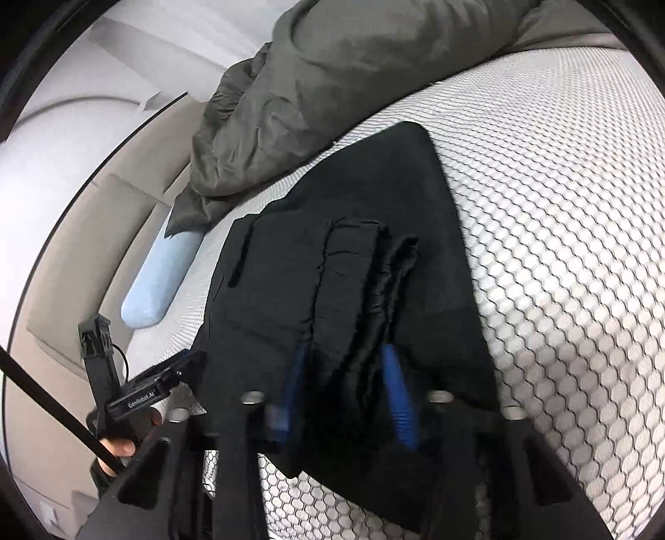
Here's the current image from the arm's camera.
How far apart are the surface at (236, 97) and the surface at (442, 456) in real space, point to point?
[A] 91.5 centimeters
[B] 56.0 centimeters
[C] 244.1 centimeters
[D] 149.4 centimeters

[A] 91.5 centimeters

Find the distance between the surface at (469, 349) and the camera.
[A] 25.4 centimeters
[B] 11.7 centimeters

[B] 11.7 centimeters

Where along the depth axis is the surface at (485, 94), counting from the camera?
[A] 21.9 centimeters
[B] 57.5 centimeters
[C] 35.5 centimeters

[A] 21.9 centimeters

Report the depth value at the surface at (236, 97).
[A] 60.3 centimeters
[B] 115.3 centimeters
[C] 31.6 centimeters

[A] 60.3 centimeters

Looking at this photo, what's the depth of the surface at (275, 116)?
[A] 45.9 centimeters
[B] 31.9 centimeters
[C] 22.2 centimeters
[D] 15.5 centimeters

[A] 45.9 centimeters

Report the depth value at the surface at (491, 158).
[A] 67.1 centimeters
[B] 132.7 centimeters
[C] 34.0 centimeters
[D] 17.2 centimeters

[D] 17.2 centimeters

